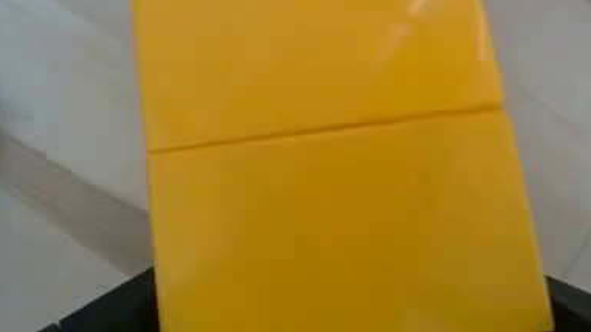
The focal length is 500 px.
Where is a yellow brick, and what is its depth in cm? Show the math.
Pixel: (334, 162)
Edges: (148, 151), (502, 101)
Span in pixels = sqrt((502 - 148)**2 + (151 - 101)**2) = 358 px
Actual span ~ 6.1 cm
Depth = focal length * actual span / span in pixels = 500 * 6.1 / 358 = 8.5 cm
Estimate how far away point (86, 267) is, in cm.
11.1
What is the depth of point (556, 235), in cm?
11.8
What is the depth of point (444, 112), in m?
0.085
